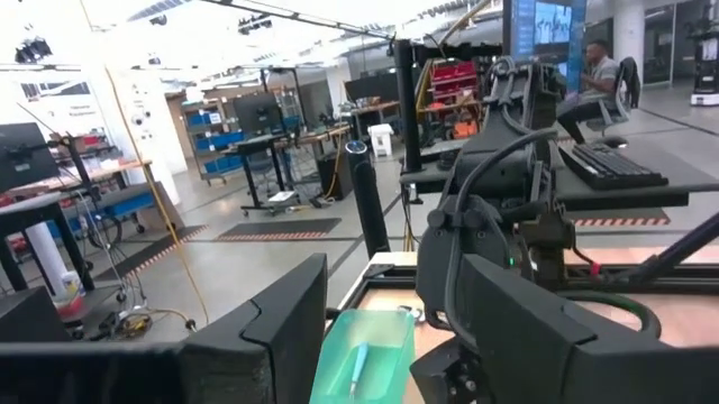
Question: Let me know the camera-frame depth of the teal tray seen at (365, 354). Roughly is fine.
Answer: About 23 inches.

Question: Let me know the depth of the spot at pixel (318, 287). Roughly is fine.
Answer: About 3 inches.

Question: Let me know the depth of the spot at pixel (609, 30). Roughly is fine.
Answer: About 200 inches.

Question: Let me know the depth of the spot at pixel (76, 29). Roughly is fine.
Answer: About 175 inches.

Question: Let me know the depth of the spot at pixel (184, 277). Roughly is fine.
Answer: About 127 inches.

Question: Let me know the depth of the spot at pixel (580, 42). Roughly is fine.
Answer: About 48 inches.

